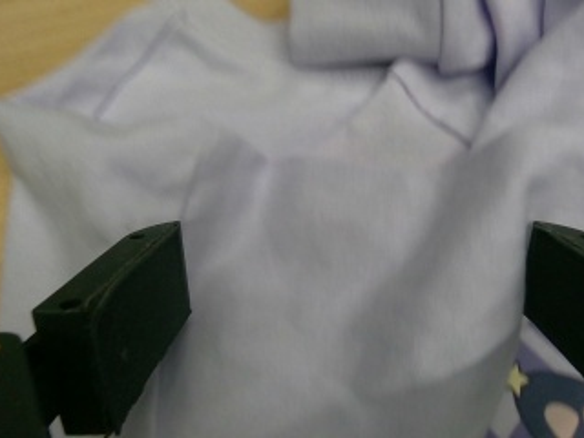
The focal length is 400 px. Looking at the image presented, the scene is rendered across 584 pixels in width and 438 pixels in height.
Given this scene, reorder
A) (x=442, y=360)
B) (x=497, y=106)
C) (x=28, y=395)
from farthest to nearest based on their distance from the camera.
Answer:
1. (x=497, y=106)
2. (x=442, y=360)
3. (x=28, y=395)

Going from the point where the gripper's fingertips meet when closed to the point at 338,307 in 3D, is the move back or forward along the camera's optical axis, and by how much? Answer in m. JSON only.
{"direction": "back", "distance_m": 0.022}

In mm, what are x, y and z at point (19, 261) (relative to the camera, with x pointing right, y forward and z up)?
(-68, 102, -11)

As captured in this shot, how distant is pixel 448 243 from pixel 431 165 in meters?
0.025

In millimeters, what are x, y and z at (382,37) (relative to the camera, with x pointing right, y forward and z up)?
(27, 118, 55)

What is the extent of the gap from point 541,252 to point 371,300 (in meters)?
0.038

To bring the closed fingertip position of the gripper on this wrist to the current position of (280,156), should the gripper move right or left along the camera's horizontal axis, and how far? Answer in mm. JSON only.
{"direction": "left", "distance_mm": 20}

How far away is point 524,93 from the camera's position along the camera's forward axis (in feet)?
0.348

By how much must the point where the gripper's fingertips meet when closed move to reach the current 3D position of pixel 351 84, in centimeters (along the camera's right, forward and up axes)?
(0.2, 1.3, 5.0)

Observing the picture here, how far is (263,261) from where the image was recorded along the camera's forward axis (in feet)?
0.318

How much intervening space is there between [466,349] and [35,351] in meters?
0.078

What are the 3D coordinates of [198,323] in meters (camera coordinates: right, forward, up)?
(-0.021, 0.091, -0.024)

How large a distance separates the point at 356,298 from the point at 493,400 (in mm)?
36

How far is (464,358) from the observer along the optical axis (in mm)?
80

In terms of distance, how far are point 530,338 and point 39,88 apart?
14.5cm

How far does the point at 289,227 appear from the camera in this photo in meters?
0.100

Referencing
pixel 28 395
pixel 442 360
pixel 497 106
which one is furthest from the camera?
pixel 497 106

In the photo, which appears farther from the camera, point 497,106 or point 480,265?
point 497,106

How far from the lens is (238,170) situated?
0.346ft

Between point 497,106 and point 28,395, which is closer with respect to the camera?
point 28,395

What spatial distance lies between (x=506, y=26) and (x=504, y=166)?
4.5cm

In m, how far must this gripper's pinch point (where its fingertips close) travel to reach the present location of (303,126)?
0.037

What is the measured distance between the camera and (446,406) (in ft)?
0.260

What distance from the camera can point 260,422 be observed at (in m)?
0.081

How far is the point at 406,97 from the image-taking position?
0.118m

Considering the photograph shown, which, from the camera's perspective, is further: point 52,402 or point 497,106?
point 497,106

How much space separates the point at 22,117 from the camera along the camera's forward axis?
108 mm
